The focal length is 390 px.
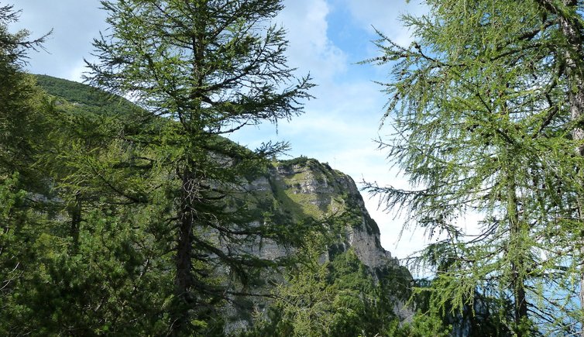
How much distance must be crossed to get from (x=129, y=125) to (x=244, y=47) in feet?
8.69

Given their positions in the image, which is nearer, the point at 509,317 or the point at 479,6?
the point at 479,6

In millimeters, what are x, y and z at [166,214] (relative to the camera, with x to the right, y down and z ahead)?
(-1849, 687, 5805)

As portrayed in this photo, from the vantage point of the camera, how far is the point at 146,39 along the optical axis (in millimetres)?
7641

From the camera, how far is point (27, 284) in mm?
4160

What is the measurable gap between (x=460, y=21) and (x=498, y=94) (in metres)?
1.62

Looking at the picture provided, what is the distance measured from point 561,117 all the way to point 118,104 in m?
7.33

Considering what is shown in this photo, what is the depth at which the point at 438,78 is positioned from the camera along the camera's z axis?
504 cm

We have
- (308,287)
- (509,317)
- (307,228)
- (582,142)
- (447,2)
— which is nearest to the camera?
(582,142)

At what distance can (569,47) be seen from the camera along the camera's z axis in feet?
13.8

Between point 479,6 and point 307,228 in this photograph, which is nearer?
point 479,6

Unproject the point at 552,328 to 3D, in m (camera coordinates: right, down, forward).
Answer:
(2.91, 1.78, 4.39)

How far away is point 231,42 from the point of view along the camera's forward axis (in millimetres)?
7293

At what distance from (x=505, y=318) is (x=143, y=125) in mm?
7139

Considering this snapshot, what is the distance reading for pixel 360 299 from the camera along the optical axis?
8.43 meters

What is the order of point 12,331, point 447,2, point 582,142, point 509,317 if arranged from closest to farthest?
point 582,142 < point 12,331 < point 447,2 < point 509,317

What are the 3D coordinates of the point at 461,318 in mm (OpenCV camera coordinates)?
(2729, 2410, 6332)

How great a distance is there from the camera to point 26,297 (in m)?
3.96

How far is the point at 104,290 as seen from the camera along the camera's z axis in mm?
4461

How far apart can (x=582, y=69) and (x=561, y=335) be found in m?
2.83

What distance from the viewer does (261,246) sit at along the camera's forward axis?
820 cm

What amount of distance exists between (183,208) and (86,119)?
7.33ft

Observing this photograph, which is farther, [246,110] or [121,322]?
[246,110]
